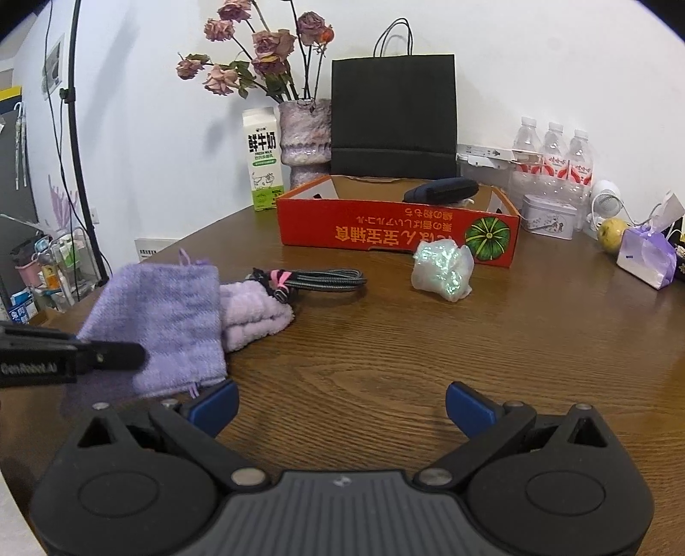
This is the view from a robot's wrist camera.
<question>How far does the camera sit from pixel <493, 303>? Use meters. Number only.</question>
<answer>0.301</answer>
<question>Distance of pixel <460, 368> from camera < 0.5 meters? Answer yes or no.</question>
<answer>yes</answer>
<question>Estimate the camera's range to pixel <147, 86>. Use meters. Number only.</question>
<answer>0.754</answer>
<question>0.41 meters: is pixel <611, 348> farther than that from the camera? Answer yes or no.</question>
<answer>no</answer>
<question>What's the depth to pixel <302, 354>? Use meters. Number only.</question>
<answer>0.246</answer>
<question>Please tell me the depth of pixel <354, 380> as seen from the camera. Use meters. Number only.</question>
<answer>0.219</answer>
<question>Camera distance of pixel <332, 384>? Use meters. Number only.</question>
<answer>0.217</answer>
